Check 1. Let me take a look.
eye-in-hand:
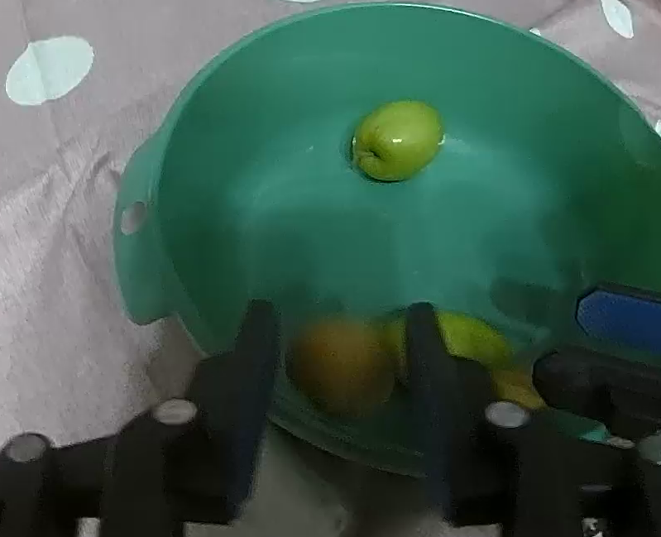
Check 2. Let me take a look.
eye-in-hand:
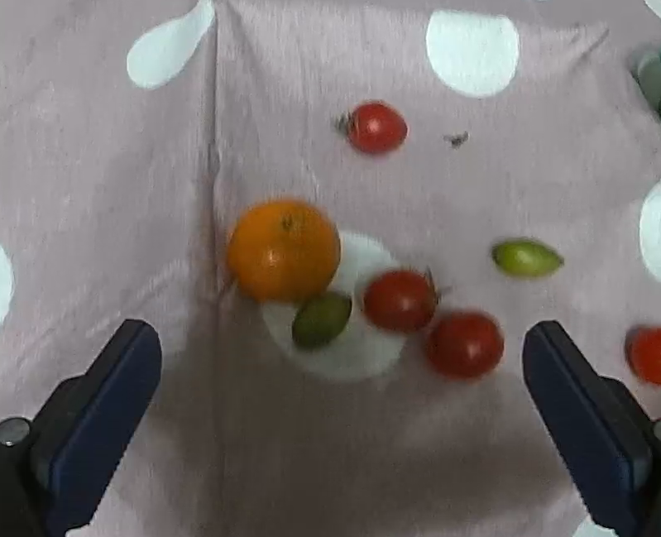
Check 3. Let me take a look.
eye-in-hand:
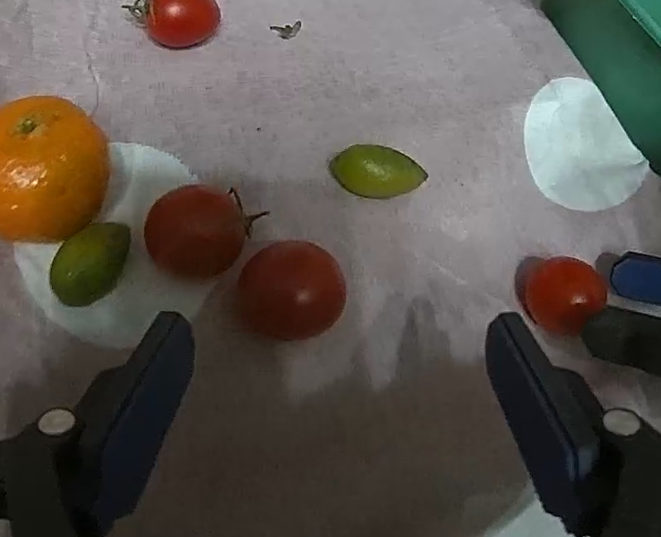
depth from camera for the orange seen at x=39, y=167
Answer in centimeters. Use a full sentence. The orange seen at x=39, y=167 is at a depth of 11.2 cm.
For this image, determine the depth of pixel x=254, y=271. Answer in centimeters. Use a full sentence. Measured from the camera, pixel x=254, y=271 is 13.7 cm away.
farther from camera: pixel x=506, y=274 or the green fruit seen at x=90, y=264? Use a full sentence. Checking pixel x=506, y=274 against the green fruit seen at x=90, y=264, the farther from the camera turns out to be pixel x=506, y=274.
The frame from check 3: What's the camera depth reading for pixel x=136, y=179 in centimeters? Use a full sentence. Pixel x=136, y=179 has a depth from the camera of 15.6 cm.
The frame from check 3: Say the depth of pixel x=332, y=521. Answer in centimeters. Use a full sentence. The z-distance from the camera to pixel x=332, y=521 is 12.7 cm.
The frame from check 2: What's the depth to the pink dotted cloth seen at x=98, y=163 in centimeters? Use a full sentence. The range from the camera to the pink dotted cloth seen at x=98, y=163 is 22.9 cm.
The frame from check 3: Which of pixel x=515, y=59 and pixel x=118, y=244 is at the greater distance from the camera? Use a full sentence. As for pixel x=515, y=59 and pixel x=118, y=244, the farther away is pixel x=515, y=59.
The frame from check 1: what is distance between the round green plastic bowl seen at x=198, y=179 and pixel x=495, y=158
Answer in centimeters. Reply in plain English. Straight-line distance, the round green plastic bowl seen at x=198, y=179 to pixel x=495, y=158: 15.6 cm.
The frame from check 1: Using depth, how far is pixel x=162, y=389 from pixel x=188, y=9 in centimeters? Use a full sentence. From pixel x=162, y=389 to pixel x=188, y=9 it is 27.9 cm.
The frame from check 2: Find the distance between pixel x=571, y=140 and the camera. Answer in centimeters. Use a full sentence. From the lens, pixel x=571, y=140 is about 27.7 cm away.
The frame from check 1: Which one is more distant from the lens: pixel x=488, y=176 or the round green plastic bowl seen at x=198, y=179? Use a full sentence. In terms of distance to the camera, between pixel x=488, y=176 and the round green plastic bowl seen at x=198, y=179 the larger belongs to pixel x=488, y=176.
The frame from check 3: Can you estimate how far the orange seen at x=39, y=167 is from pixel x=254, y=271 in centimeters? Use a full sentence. Pixel x=254, y=271 and the orange seen at x=39, y=167 are 6.4 cm apart.
